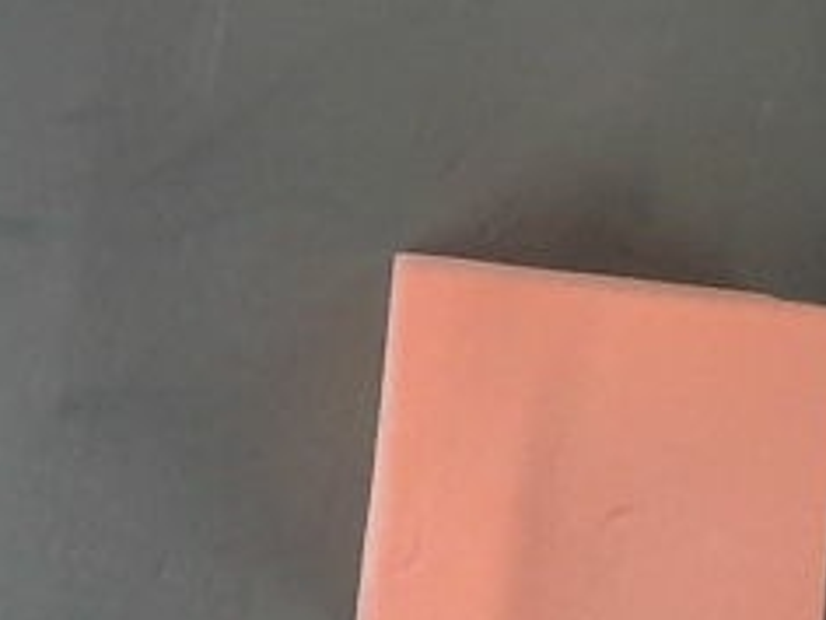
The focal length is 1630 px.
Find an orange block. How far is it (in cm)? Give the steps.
Position in the image: (610, 453)
Edge pixels: (371, 513), (824, 560)
Apparent size = sqrt((824 - 371)^2 + (560 - 513)^2) = 455 px
Physical size ≈ 5.6 cm
Distance = focal length * physical size / apparent size = 1630 * 5.6 / 455 = 20.1 cm
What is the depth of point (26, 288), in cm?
24.9
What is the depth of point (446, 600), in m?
0.198
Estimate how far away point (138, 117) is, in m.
0.248
